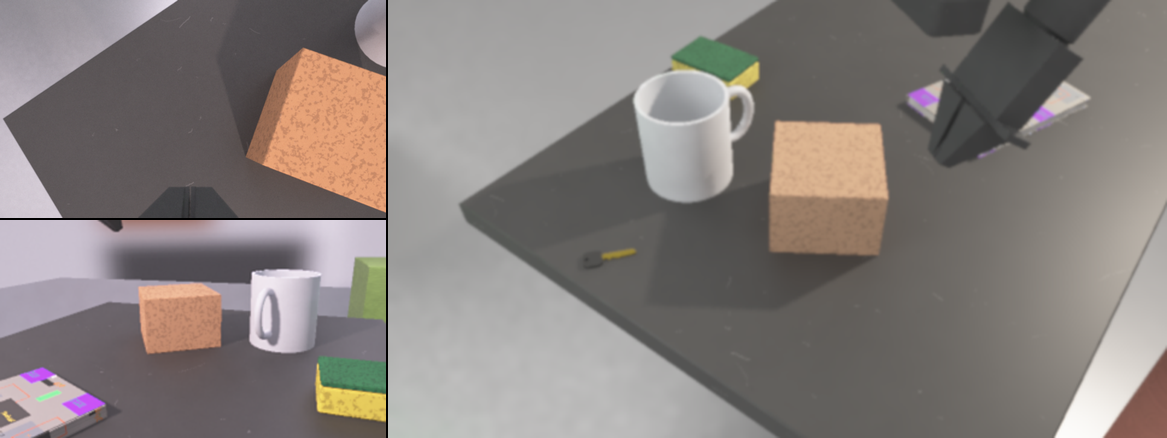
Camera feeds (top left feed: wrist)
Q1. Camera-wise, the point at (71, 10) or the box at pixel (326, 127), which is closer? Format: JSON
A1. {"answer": "box at pixel (326, 127)"}

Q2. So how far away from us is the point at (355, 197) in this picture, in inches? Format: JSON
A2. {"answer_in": 7.5}

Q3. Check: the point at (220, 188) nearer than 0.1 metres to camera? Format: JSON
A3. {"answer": false}

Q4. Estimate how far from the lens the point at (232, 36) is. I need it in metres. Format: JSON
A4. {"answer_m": 0.285}

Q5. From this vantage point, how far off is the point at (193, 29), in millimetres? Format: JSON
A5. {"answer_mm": 287}

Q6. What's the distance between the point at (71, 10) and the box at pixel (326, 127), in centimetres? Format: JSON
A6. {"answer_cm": 102.4}

